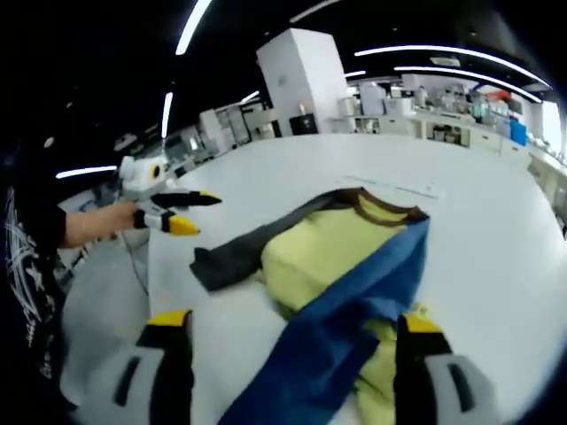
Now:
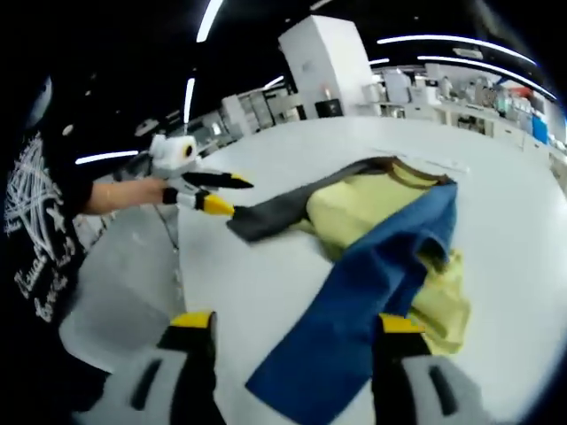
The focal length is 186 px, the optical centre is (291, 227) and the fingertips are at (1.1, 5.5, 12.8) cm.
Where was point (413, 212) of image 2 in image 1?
[373, 266]
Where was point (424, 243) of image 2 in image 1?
[376, 312]
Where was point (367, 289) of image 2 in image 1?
[313, 361]
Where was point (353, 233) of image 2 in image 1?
[305, 294]
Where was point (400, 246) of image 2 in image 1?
[350, 315]
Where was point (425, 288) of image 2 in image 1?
[375, 358]
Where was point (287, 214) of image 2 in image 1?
[245, 261]
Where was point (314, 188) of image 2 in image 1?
[272, 231]
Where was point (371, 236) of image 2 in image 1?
[321, 303]
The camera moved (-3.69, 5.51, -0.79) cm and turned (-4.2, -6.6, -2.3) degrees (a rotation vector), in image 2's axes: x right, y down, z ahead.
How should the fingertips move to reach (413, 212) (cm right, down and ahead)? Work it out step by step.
In image 1: (373, 266)
Lens distortion: too large to triangulate
Depth ~ 18.7 cm
Right of the camera ~ 14.5 cm
Down from the camera ~ -1.8 cm
From the fingertips = (right, down, depth) - fingertips = (14.5, -1.8, 18.7) - (1.1, 5.5, 12.8) = (13.4, -7.3, 5.9) cm
Between the fingers? no
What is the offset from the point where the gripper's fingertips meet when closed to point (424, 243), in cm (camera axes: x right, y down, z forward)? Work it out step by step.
In image 1: (376, 312)
Lens distortion: too large to triangulate
Depth ~ 14.0 cm
Right of the camera ~ 12.3 cm
Down from the camera ~ 1.6 cm
From the fingertips = (right, down, depth) - fingertips = (12.3, 1.6, 14.0) - (1.1, 5.5, 12.8) = (11.2, -3.9, 1.2) cm
Between the fingers? no
